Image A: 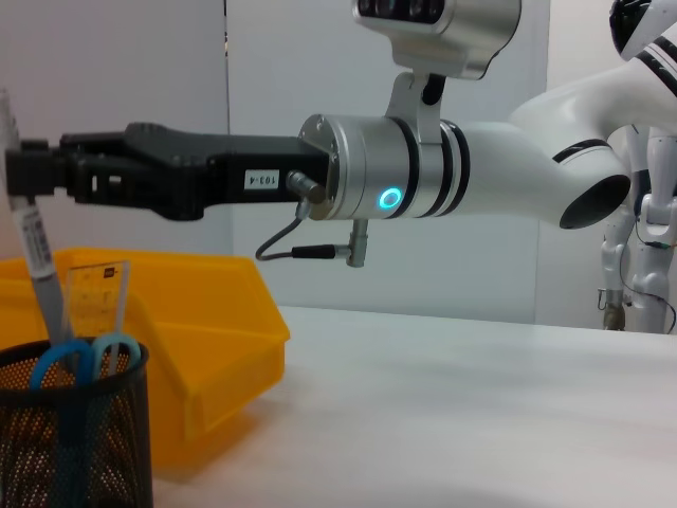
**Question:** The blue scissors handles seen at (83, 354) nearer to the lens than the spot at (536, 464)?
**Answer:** Yes

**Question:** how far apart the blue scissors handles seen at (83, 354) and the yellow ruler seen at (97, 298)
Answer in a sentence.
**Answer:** A straight line from the blue scissors handles seen at (83, 354) to the yellow ruler seen at (97, 298) would be 26 mm long.

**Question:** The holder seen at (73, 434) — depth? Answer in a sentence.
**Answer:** The depth of the holder seen at (73, 434) is 289 mm.

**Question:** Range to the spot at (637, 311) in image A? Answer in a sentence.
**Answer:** The distance from the camera to the spot at (637, 311) in image A is 2021 mm.

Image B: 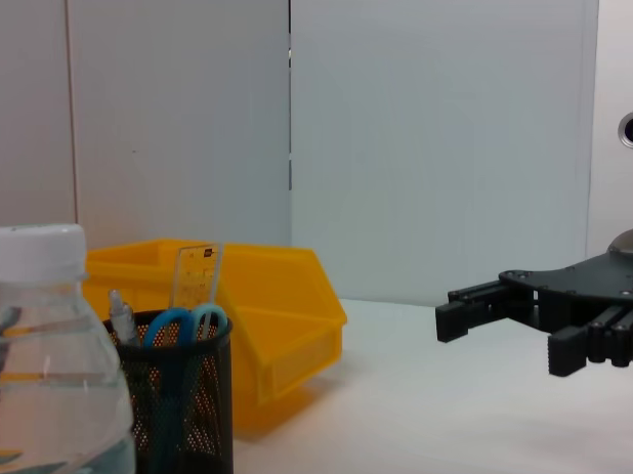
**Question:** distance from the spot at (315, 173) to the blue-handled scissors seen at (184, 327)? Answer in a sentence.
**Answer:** A straight line from the spot at (315, 173) to the blue-handled scissors seen at (184, 327) would be 595 mm long.

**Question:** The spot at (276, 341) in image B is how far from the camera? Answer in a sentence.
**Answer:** Looking through the camera, the spot at (276, 341) in image B is about 568 mm away.

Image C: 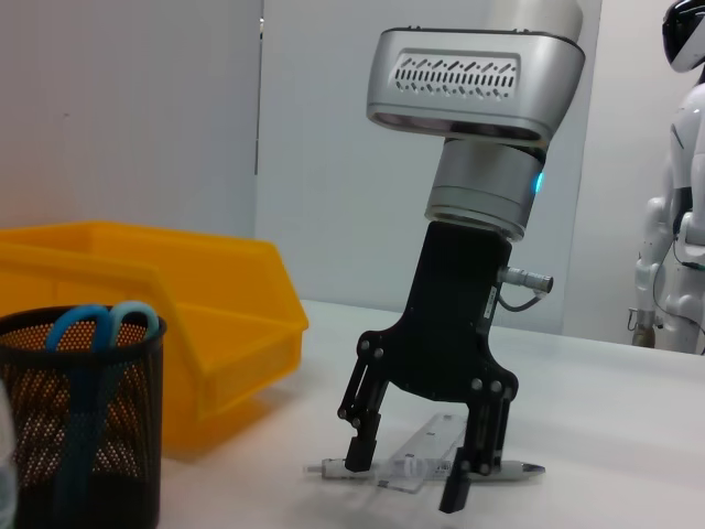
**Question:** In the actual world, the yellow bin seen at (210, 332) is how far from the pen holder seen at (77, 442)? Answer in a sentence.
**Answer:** The segment joining the yellow bin seen at (210, 332) and the pen holder seen at (77, 442) has a length of 241 mm.

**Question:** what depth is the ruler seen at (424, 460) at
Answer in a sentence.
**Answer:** The ruler seen at (424, 460) appears at a camera distance of 422 mm.

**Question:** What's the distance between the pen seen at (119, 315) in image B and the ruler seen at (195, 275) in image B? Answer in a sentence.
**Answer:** Between the pen seen at (119, 315) in image B and the ruler seen at (195, 275) in image B, the distance is 44 mm.

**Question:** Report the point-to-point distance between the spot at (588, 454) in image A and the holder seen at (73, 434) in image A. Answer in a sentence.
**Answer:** The distance separating the spot at (588, 454) in image A and the holder seen at (73, 434) in image A is roughly 329 mm.

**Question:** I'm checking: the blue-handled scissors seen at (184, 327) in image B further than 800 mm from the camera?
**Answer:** No

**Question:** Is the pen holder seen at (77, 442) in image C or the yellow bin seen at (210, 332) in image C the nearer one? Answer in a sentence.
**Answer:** From the camera's viewpoint, the closer of the pen holder seen at (77, 442) in image C and the yellow bin seen at (210, 332) in image C is the pen holder.

